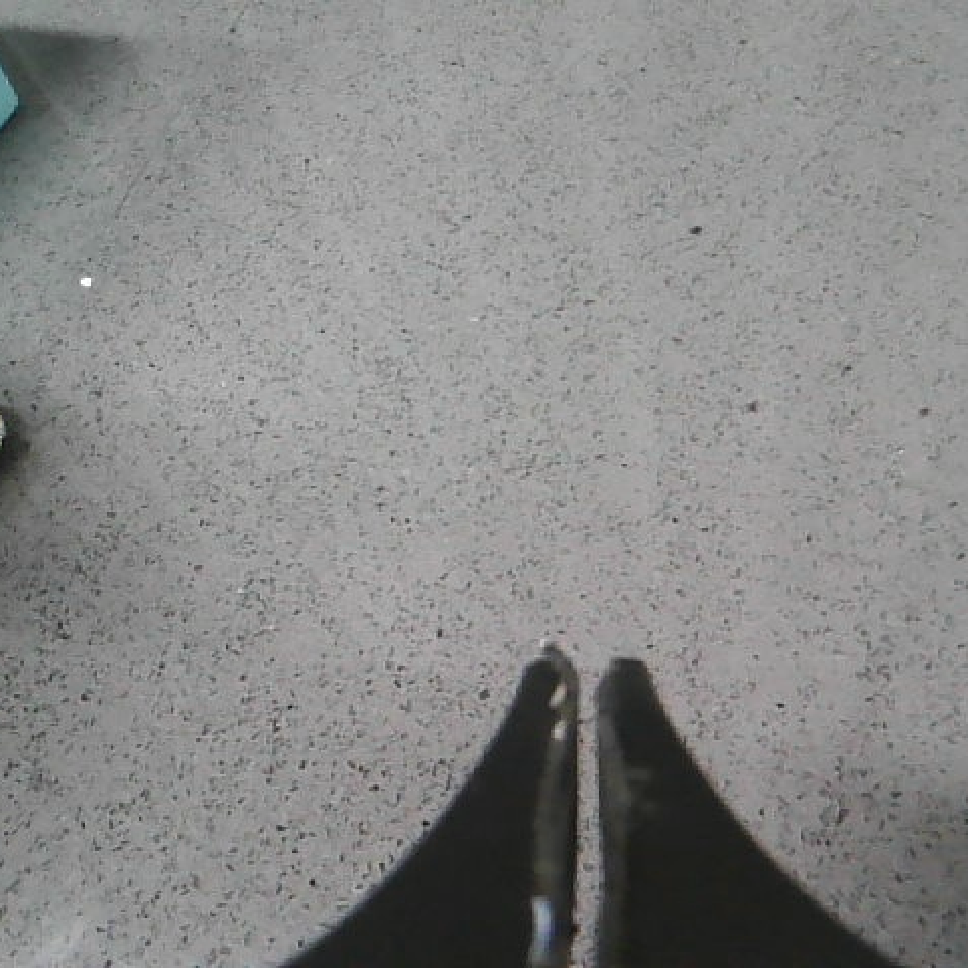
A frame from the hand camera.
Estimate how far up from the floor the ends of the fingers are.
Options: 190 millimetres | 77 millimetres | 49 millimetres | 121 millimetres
190 millimetres
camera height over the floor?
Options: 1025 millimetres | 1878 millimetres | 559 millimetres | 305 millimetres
305 millimetres
